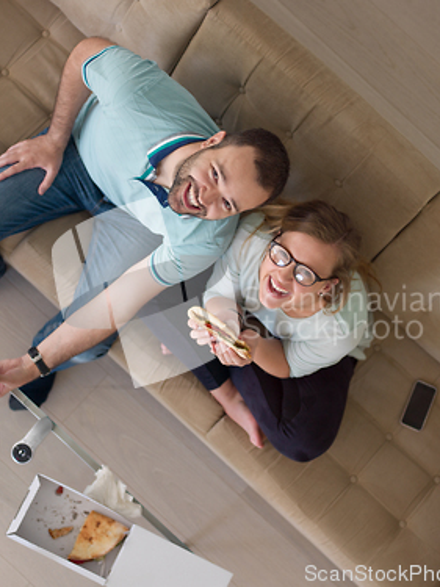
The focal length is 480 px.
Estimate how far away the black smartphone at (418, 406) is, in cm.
177.9
